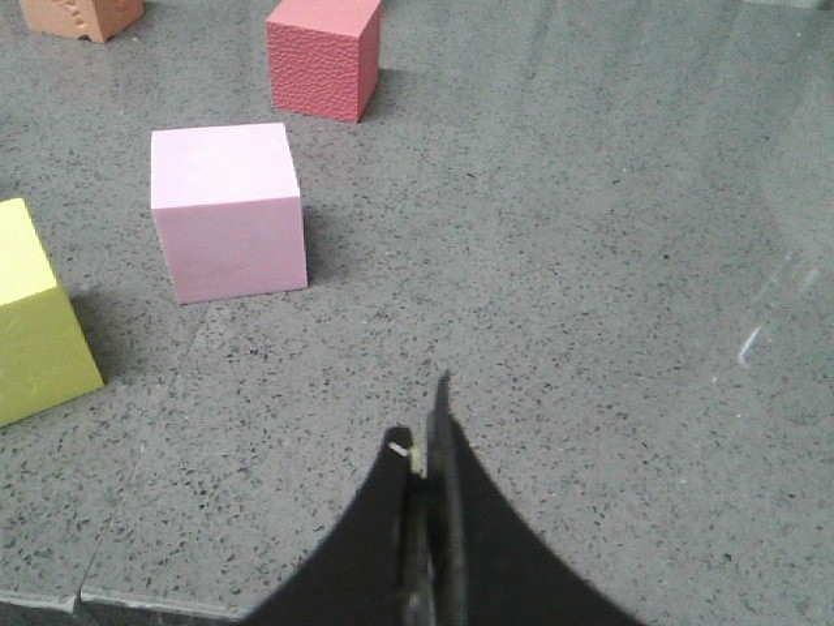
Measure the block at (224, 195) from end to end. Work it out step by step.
Real size ≈ 8.3 cm
Edge pixels: (217, 127), (236, 296)
Size in pixels = sqrt((236 - 217)^2 + (296 - 127)^2) = 170 px
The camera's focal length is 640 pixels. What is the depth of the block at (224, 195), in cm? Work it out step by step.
Depth = focal length * real size / size in pixels = 640 * 8.3 / 170 = 31.2 cm
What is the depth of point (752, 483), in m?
0.271
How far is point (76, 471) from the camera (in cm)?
25.1
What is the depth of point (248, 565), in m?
0.232
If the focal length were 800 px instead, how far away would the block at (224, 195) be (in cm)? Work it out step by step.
Depth = focal length * real size / size in pixels = 800 * 8.3 / 170 = 39.1 cm
